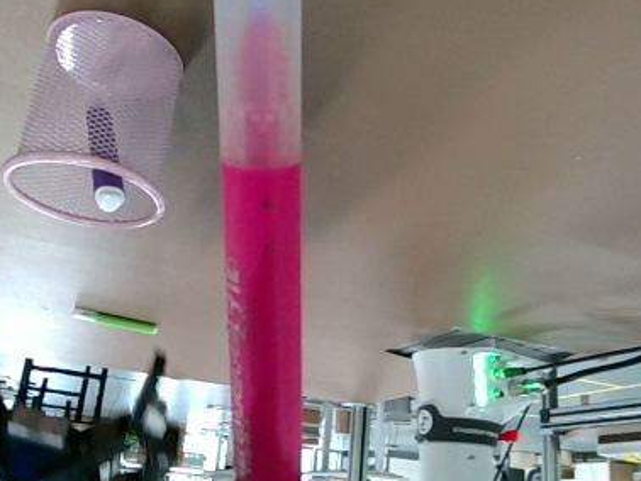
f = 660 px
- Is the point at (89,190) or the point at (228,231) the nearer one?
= point at (228,231)
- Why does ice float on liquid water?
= Ice floats because it is less dense than liquid water.
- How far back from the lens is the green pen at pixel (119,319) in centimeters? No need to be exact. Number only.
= 102
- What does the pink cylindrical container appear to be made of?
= Metal mesh
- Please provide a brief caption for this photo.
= Highlighters and a cup near a robot arm
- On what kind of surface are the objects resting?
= The objects are resting on a plain, light brown tabletop.
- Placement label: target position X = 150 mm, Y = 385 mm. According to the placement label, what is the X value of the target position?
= 150 mm
